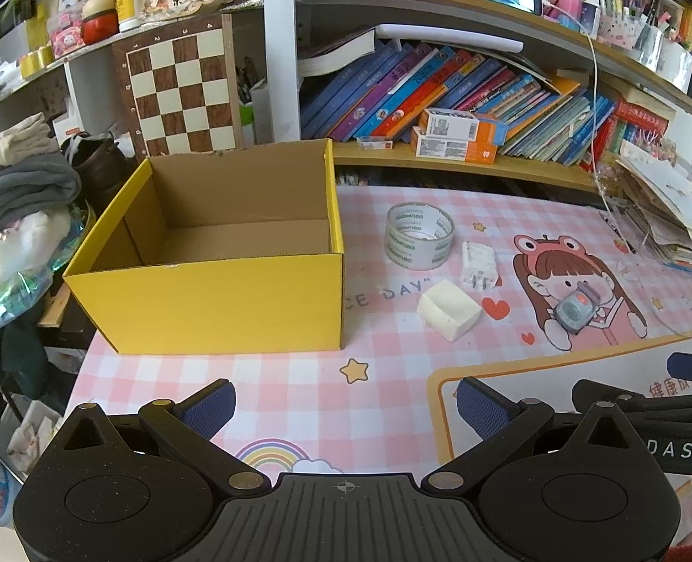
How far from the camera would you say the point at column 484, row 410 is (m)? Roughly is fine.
0.11 m.
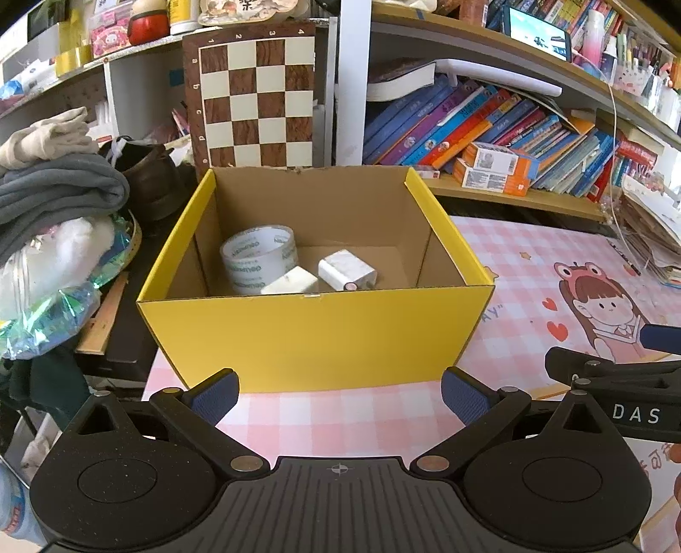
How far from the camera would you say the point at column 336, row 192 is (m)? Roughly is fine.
0.36 m.
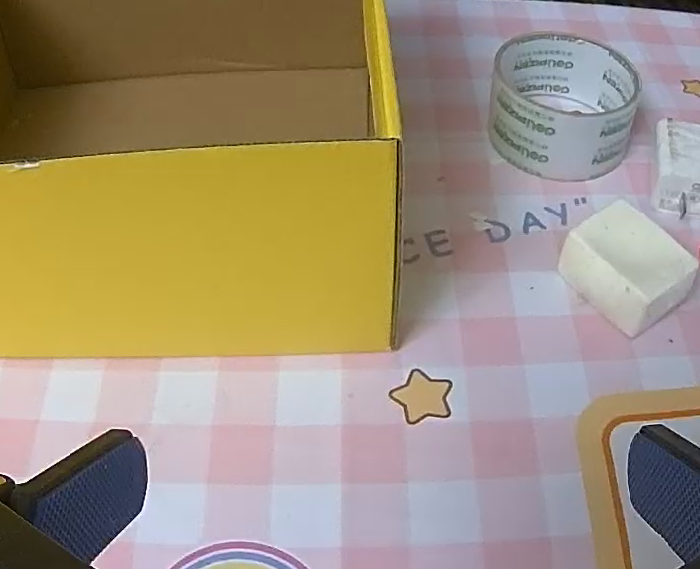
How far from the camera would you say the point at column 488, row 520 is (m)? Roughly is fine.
0.27 m.
